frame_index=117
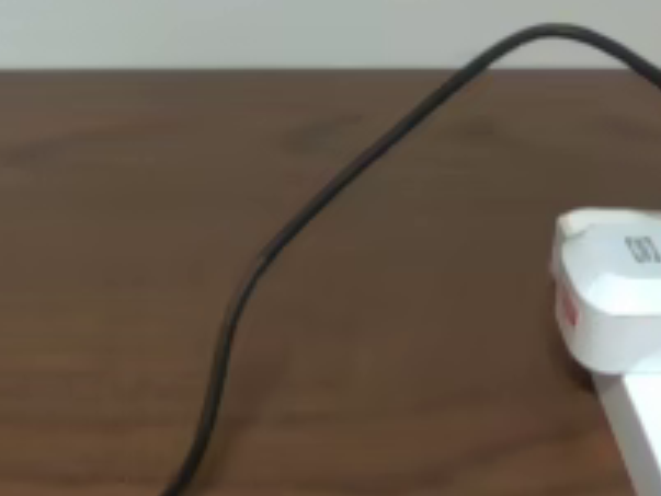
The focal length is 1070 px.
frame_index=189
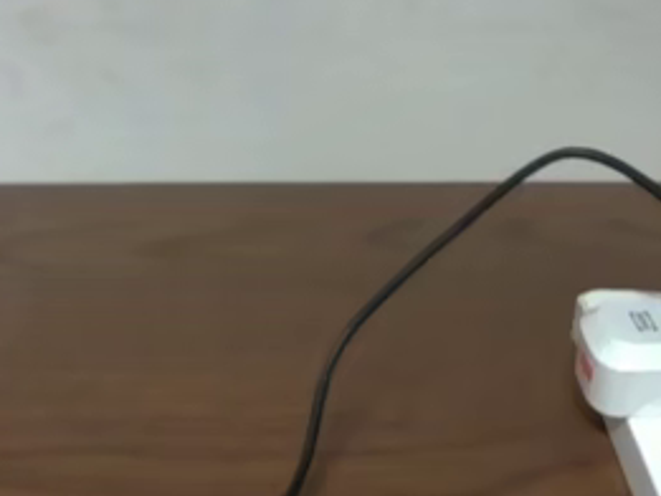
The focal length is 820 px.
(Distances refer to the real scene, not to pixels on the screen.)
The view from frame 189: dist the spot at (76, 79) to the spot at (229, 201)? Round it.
13cm
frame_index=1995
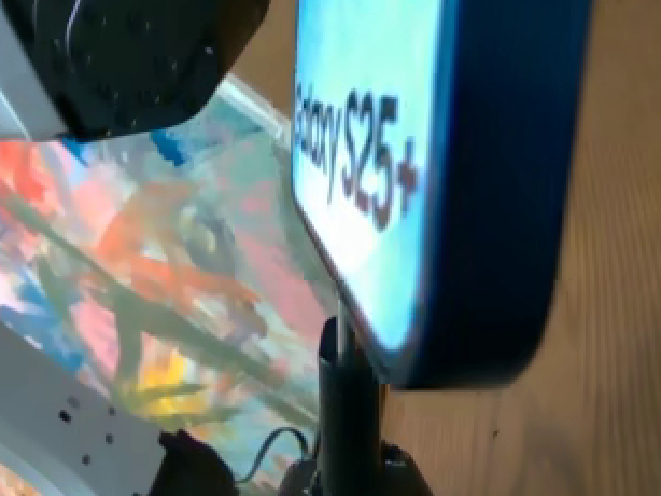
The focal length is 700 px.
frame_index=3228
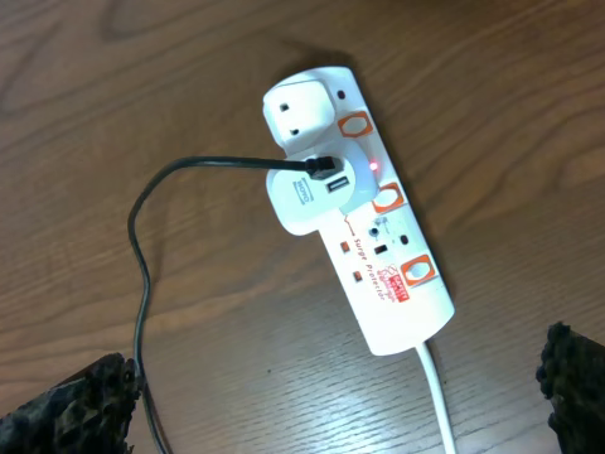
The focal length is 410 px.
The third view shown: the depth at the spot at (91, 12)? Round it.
20cm
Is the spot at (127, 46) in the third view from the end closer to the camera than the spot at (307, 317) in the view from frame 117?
no
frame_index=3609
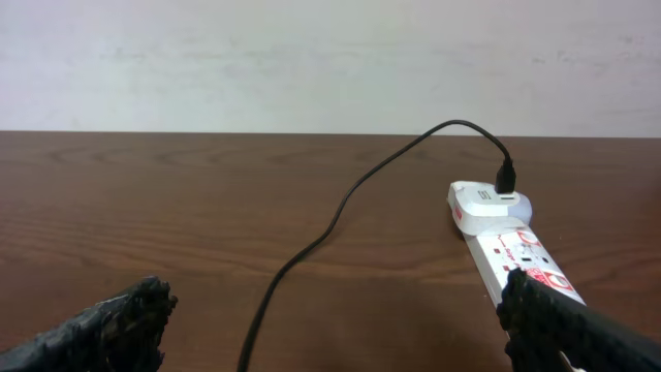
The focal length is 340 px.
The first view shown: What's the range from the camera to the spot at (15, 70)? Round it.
62cm
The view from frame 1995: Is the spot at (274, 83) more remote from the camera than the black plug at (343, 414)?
yes
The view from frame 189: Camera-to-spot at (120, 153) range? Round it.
63cm
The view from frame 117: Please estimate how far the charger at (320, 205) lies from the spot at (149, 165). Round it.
10cm
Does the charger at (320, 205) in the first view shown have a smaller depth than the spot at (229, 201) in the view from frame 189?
yes
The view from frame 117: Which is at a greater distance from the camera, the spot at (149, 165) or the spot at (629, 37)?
the spot at (629, 37)
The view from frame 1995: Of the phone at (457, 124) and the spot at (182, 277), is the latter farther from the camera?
yes
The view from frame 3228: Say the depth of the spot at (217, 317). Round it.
34cm
